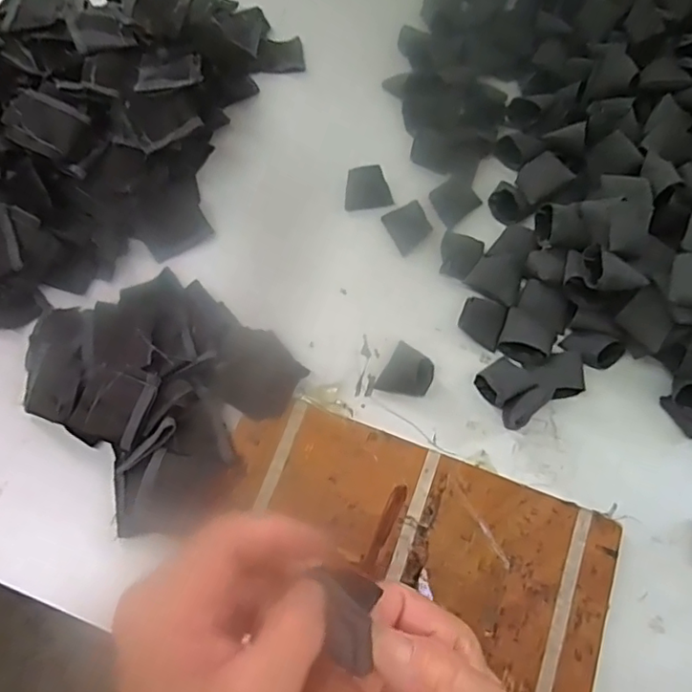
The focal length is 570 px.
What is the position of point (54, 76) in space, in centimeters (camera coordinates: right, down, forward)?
(-23.5, -21.8, 46.1)

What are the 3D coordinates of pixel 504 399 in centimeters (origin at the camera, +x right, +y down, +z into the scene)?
(11.3, 3.8, 40.9)

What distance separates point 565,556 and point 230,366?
0.27 metres

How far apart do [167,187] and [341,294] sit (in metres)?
0.17

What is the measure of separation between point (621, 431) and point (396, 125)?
13.32 inches

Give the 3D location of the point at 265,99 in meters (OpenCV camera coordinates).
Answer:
(-0.079, -0.241, 0.559)

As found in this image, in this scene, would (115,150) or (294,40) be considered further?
(294,40)

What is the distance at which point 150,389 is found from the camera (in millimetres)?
398

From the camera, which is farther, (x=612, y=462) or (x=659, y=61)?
(x=659, y=61)

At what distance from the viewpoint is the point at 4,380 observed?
0.43m

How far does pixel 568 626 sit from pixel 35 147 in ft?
1.69

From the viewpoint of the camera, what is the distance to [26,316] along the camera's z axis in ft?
1.49

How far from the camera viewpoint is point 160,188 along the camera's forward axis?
484 millimetres

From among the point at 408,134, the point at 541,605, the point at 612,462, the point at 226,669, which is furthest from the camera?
the point at 408,134

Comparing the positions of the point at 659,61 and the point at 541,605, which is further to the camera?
the point at 659,61

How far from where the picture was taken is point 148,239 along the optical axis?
19.11 inches

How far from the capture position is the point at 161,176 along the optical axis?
481mm

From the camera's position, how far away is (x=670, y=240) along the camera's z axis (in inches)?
17.23

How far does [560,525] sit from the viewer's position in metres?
0.39

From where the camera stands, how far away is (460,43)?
1.879 ft

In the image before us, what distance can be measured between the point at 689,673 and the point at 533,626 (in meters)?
0.10

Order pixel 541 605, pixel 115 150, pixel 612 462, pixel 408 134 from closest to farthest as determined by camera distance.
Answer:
pixel 541 605 < pixel 612 462 < pixel 115 150 < pixel 408 134

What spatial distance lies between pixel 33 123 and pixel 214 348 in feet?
0.76
